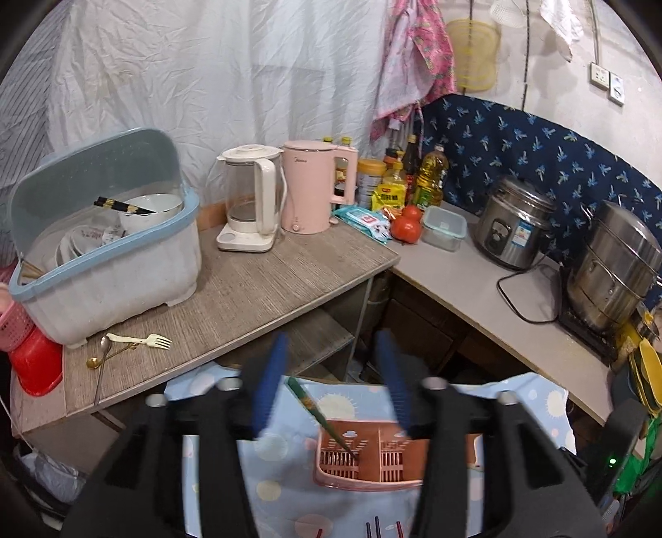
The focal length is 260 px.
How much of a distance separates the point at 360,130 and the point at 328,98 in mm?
185

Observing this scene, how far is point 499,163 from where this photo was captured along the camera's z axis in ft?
2.630

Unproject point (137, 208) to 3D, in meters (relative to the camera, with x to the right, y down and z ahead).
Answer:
(-0.401, -0.124, 0.404)

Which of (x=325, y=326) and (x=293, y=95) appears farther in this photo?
(x=325, y=326)

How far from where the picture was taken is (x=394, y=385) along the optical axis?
0.087 m

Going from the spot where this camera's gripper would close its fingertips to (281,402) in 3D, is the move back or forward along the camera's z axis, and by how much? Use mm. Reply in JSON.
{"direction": "forward", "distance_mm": 219}

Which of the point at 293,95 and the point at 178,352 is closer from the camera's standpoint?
the point at 178,352

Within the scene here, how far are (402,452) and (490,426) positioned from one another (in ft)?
1.035

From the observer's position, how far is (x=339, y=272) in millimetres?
555

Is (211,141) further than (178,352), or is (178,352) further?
(211,141)

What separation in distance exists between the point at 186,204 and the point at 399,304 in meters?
0.700

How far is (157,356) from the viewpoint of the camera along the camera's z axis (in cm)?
32.7

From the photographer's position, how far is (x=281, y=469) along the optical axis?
0.265 meters

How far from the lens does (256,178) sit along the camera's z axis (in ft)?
1.668

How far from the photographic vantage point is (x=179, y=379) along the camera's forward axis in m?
0.345

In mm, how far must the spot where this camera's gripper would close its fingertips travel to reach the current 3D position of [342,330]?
755

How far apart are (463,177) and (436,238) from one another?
0.489 meters

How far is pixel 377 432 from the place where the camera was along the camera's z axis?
230mm

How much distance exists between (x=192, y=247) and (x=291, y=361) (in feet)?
1.627

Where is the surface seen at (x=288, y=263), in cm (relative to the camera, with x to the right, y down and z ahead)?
(-9.5, -1.2, 56.2)

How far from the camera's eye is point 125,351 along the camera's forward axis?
0.315 m

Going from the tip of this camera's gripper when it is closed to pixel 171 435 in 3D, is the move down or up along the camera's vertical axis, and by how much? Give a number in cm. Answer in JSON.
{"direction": "down", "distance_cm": 1.7}

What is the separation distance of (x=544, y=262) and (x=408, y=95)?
878 mm

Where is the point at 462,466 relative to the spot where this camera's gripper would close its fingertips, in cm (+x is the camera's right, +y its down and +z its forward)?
(3.2, 1.4, -8.9)

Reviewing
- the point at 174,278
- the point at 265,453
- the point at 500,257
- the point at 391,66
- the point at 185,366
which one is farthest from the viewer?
the point at 391,66

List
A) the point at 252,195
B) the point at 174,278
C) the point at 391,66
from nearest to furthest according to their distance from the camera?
the point at 174,278 < the point at 252,195 < the point at 391,66

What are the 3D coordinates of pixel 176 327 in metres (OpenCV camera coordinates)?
(-0.273, 0.104, 0.382)
